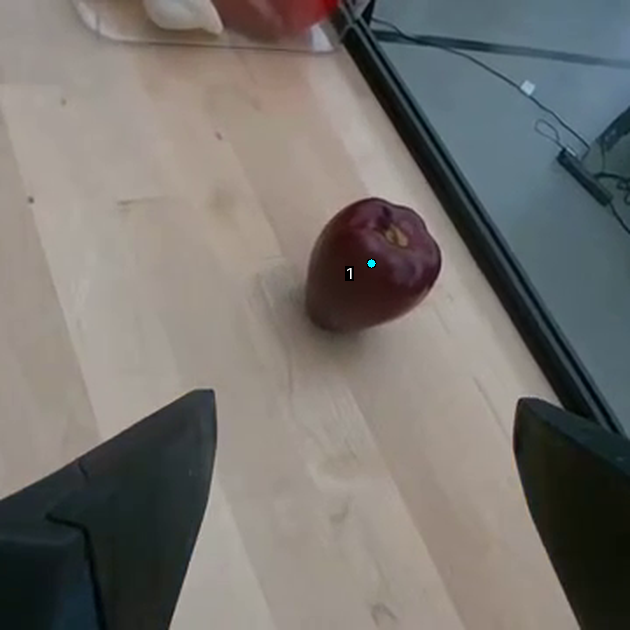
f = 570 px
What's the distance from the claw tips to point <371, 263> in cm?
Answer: 19.6
